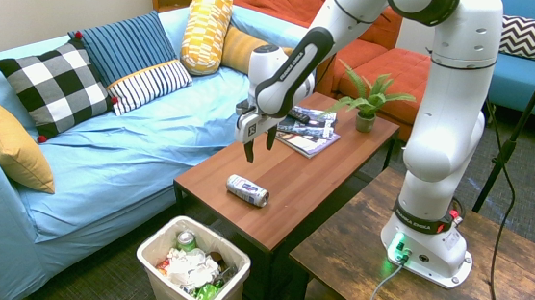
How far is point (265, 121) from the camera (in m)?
1.088
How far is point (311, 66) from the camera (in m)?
0.814
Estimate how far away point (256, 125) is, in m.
1.067
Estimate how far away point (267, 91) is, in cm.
88.5
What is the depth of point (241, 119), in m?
1.021
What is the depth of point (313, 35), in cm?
78.9
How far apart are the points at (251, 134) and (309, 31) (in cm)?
35.7
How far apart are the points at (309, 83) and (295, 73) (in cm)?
12.7
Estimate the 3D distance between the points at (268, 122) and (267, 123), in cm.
0.4
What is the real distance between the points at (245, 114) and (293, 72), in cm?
23.1
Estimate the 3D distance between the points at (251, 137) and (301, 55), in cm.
32.6
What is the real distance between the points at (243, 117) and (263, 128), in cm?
9.1
